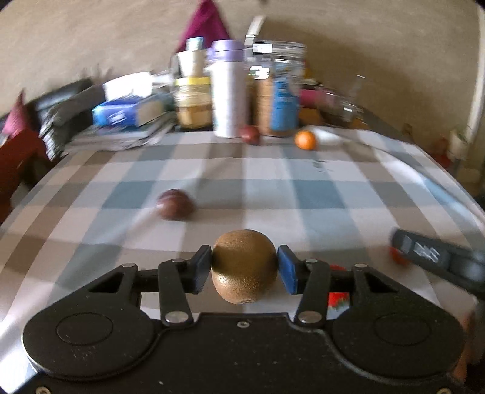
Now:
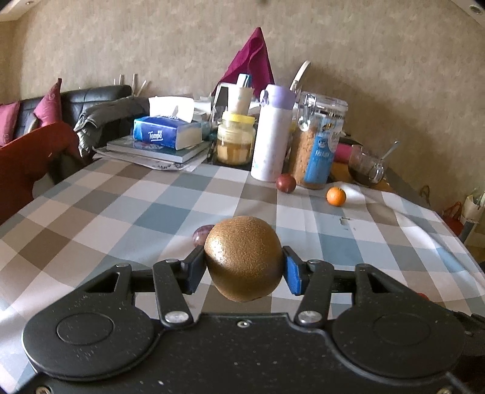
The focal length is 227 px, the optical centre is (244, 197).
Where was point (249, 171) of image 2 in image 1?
[212, 131]
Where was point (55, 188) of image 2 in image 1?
[29, 195]
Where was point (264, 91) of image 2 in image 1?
[213, 47]
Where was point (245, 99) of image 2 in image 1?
[200, 61]
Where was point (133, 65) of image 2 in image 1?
[90, 57]
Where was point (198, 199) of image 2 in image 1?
[163, 168]
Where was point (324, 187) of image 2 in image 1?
[293, 133]
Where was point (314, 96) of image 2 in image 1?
[266, 42]
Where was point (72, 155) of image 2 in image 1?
[42, 158]
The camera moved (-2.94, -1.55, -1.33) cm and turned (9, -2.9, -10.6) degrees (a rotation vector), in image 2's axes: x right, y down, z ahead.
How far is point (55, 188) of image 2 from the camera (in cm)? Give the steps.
Same point in image 1: (29, 195)
Lens distortion: too large to triangulate
Depth ≈ 31.4 cm
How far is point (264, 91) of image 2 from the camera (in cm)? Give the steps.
Same point in image 1: (213, 47)
Lens distortion: too large to triangulate
Depth ≈ 38.6 cm
